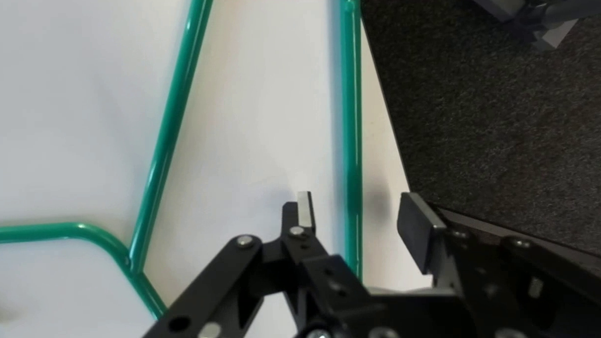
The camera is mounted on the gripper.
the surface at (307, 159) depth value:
7 inches
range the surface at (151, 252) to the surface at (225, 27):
5 inches
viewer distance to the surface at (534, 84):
36 inches
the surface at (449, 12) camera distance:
34 inches
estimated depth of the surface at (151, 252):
7 inches
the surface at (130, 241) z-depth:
7 inches
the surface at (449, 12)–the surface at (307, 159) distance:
34 inches
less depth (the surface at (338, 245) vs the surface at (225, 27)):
the surface at (225, 27)
